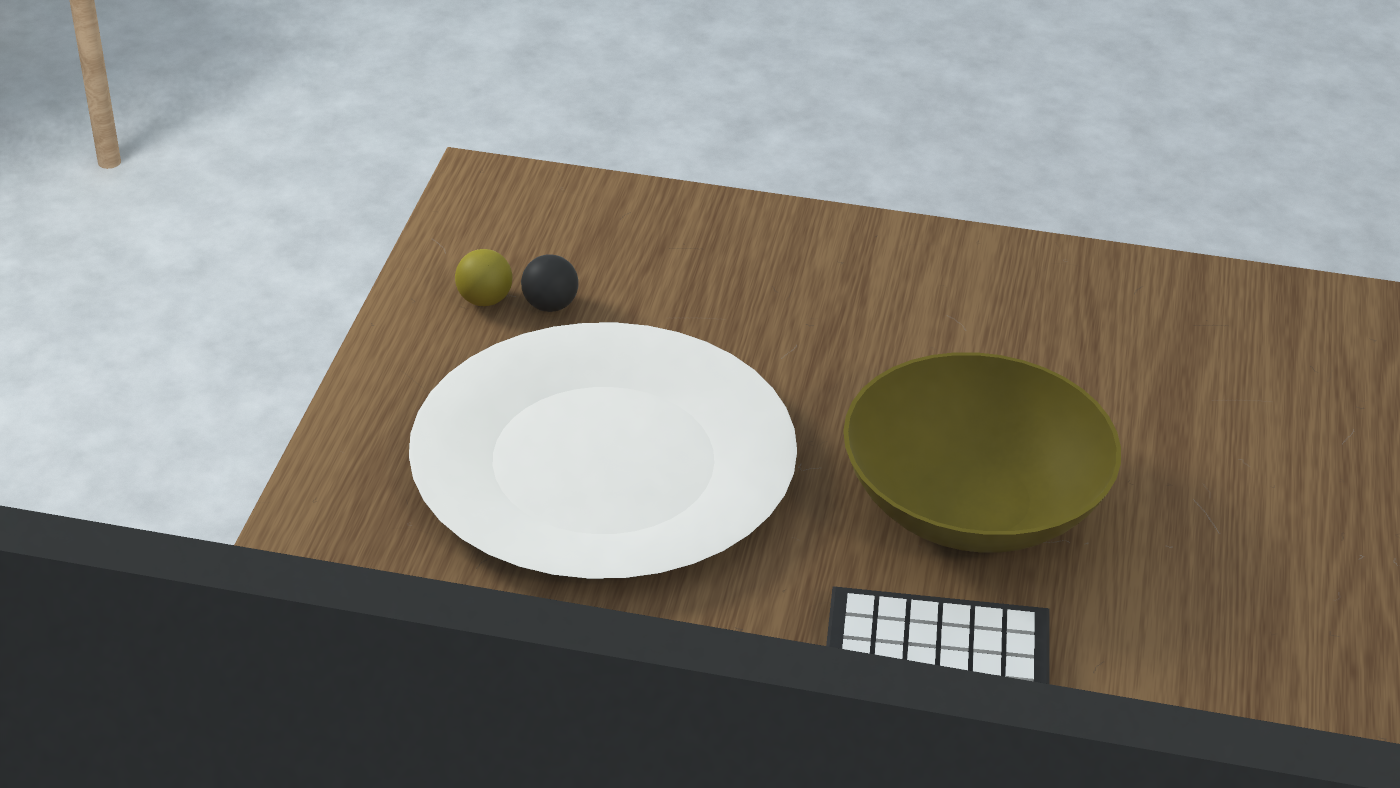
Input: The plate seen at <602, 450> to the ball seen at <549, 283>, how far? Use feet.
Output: 0.5 feet.
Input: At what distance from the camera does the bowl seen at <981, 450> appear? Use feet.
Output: 4.8 feet.
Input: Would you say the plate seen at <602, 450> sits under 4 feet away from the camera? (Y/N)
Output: N.
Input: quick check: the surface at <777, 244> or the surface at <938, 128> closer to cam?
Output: The surface at <777, 244>.
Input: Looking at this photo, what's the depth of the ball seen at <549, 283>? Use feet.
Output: 5.1 feet.
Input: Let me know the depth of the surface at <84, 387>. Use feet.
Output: 8.2 feet.
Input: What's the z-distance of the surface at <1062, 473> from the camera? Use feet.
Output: 4.8 feet.
